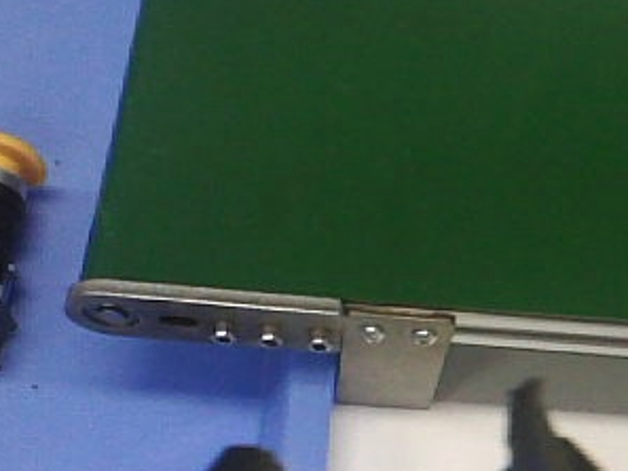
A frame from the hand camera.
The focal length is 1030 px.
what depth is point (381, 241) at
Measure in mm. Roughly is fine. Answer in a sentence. Point (381, 241) sits about 316 mm away.
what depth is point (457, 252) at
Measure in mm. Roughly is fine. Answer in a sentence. Point (457, 252) sits about 315 mm away.
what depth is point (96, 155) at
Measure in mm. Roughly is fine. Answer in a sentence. Point (96, 155) sits about 408 mm away.
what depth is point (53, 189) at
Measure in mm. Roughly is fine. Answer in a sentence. Point (53, 189) sits about 400 mm away.
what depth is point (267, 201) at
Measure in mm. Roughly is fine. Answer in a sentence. Point (267, 201) sits about 323 mm away.
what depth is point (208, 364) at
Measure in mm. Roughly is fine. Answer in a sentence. Point (208, 364) sits about 365 mm away.
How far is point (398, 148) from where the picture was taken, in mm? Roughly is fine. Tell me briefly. Looks like 334 mm.
